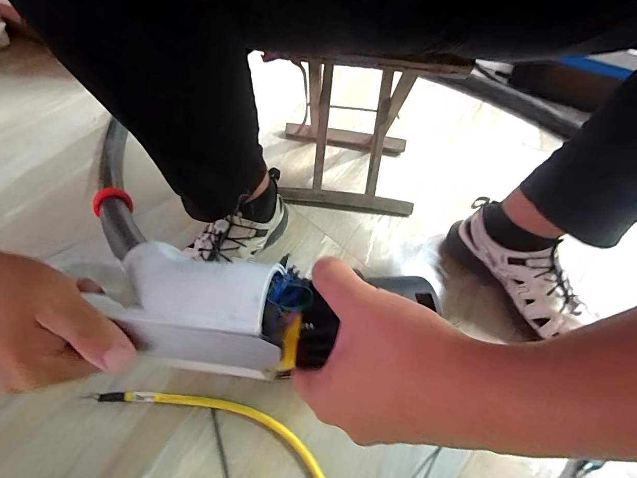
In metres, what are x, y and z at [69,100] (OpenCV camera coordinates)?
(-0.595, -0.330, 0.792)

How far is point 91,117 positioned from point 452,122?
0.968m

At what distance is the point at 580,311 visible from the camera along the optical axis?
496 mm

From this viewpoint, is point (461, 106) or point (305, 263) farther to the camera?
point (461, 106)

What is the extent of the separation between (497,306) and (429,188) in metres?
0.618

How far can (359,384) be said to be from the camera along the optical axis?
0.167m

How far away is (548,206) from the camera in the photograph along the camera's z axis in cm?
45.8

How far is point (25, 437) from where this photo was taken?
35.7 cm

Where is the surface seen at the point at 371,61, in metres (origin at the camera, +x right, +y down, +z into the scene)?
(0.069, -0.239, 0.479)

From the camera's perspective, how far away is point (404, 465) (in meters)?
0.388

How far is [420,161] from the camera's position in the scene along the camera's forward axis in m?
1.110

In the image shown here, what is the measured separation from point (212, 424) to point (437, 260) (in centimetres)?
44.2

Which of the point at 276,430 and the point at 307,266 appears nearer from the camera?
the point at 276,430

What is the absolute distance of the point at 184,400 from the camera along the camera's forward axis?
400mm

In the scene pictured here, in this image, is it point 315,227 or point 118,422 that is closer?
point 118,422

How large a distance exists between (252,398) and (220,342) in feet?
0.857

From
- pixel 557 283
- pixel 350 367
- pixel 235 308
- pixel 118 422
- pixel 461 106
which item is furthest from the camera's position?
pixel 461 106

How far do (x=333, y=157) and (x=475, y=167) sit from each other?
492 mm

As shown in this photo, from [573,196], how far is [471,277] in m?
0.193

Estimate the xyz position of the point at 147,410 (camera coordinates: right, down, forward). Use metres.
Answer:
(-0.205, 0.205, 0.390)

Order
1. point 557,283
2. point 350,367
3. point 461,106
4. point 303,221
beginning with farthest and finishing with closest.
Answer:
point 461,106
point 303,221
point 557,283
point 350,367

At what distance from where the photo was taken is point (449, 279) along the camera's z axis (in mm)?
599

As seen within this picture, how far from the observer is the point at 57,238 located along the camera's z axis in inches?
20.89
